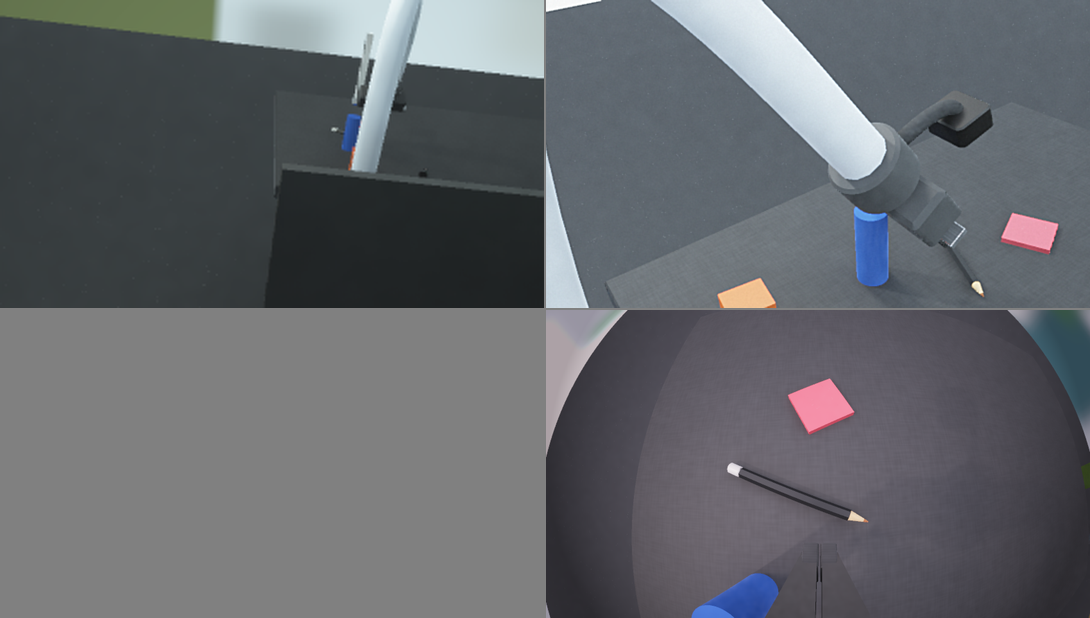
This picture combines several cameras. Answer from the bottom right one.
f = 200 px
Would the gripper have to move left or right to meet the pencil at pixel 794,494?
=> Left.
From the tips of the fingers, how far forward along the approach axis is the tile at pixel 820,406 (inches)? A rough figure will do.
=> 5 in.
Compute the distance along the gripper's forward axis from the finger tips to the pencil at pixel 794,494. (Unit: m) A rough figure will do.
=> 0.07 m.
